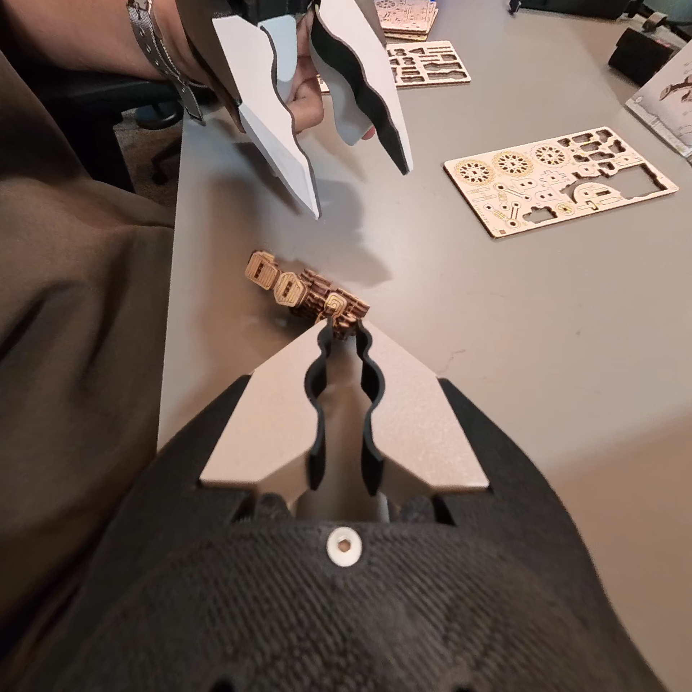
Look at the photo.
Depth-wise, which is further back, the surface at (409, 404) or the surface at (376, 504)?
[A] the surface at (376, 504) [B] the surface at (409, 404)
[A] the surface at (376, 504)
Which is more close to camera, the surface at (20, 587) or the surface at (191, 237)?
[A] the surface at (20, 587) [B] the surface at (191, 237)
[A] the surface at (20, 587)
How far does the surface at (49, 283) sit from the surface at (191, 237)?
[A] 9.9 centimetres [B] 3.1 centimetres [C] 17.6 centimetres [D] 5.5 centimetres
[A] 9.9 centimetres
